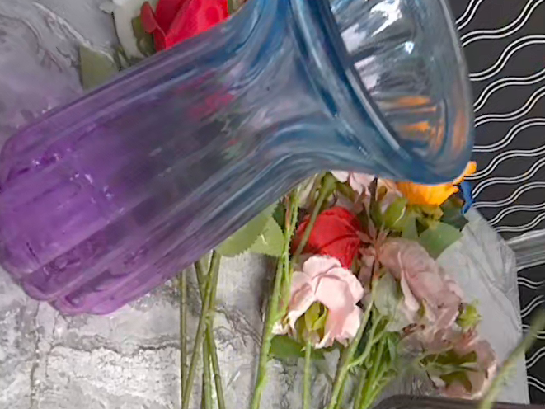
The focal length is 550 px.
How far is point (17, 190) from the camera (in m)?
0.26
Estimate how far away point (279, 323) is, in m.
0.42
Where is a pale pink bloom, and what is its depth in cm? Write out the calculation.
Location: (322, 281)
Edges: (290, 291), (361, 313)
Size in pixels = sqrt((361 - 290)**2 + (313 - 291)**2) = 74 px
Actual size ~ 5.8 cm
Depth = focal length * actual size / size in pixels = 550 * 5.8 / 74 = 43.1 cm
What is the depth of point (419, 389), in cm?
59.0
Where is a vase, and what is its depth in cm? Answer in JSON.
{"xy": [328, 82], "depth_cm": 14.5}
